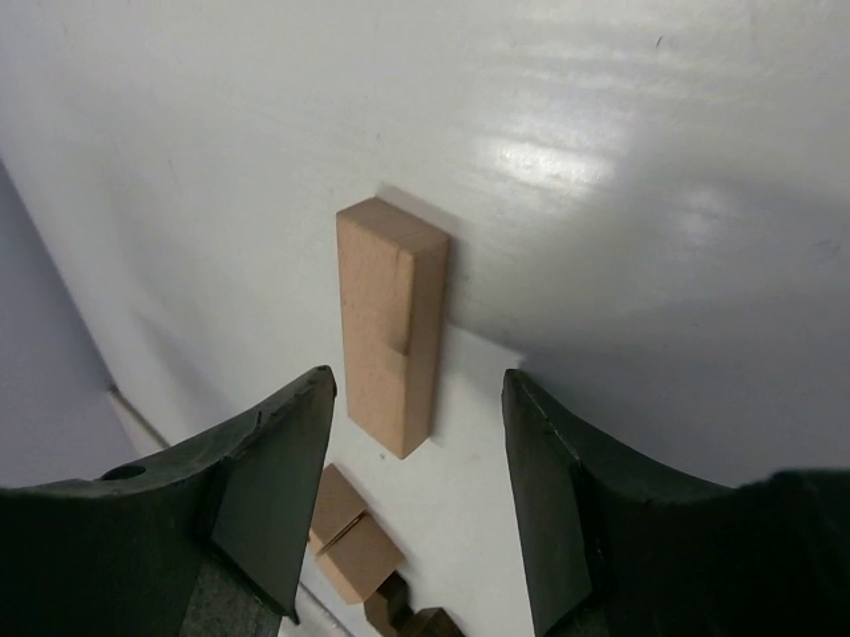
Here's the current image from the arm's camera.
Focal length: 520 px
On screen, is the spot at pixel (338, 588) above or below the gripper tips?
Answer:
below
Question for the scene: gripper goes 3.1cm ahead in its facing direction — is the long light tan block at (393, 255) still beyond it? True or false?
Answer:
false
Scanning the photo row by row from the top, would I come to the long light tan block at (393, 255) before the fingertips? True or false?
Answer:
true
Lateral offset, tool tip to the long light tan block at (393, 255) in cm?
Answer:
left by 0.5cm
